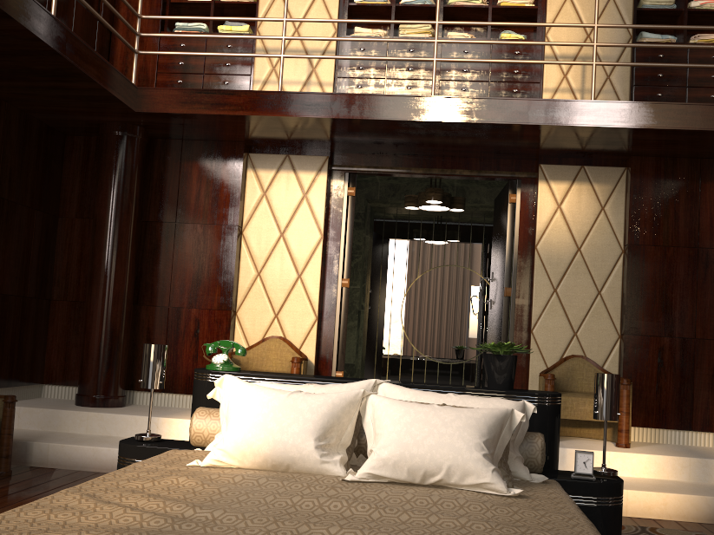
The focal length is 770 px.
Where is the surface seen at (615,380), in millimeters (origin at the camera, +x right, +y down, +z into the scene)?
(994, 433, 2935)

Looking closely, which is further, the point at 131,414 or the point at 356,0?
the point at 356,0

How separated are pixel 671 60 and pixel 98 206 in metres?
4.11

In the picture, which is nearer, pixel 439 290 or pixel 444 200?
pixel 444 200

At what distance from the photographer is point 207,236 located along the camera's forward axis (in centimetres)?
552

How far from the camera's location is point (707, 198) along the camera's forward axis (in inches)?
203

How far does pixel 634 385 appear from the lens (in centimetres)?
509

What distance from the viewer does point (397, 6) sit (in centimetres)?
579

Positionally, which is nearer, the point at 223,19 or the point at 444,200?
the point at 223,19

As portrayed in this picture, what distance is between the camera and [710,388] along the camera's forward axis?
503 centimetres

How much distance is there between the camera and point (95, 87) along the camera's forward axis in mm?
4528

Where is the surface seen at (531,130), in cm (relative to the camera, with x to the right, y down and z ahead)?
(109, -85, 481)

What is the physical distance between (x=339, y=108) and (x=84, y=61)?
150 cm

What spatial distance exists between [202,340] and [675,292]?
10.7 ft

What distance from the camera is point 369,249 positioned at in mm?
7290

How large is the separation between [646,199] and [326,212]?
7.29ft

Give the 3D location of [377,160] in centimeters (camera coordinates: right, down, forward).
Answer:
(15, -78, 567)

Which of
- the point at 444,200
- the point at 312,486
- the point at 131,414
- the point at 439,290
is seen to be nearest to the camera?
the point at 312,486

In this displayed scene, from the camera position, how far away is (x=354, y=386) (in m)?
2.97

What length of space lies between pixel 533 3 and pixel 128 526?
5117 mm

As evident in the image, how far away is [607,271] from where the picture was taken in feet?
17.3

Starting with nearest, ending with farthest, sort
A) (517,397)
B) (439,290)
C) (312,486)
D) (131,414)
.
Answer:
(312,486) < (517,397) < (131,414) < (439,290)

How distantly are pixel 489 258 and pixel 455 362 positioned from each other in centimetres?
104
